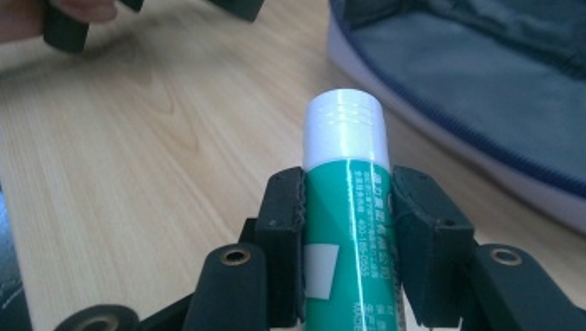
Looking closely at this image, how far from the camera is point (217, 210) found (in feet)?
0.60

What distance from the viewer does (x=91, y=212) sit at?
19.2 centimetres

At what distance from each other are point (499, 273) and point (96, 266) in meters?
0.17

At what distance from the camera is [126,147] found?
0.22 meters

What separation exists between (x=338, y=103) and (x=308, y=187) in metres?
0.03

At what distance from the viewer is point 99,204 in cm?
19.4

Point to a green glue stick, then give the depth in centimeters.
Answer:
(350,252), 8.1 centimeters

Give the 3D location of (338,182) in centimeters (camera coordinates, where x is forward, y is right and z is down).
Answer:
(9.1, 1.1, 0.4)

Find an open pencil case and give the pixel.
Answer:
(541,101)

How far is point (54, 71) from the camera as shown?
0.28 m

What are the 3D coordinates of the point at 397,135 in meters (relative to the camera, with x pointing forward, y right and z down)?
(0.199, 0.058, -0.017)

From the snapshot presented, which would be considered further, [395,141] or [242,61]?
[242,61]

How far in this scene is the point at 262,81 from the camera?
244 mm

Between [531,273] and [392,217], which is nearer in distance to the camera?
[531,273]

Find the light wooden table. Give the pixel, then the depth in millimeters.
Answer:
(155, 168), 205 millimeters

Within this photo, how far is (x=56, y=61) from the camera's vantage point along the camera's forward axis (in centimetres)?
29.2

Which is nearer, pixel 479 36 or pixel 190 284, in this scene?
pixel 190 284

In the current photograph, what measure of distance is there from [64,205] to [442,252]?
0.20 m

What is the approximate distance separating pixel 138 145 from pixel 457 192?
0.18m

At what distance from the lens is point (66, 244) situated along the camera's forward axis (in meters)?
0.18
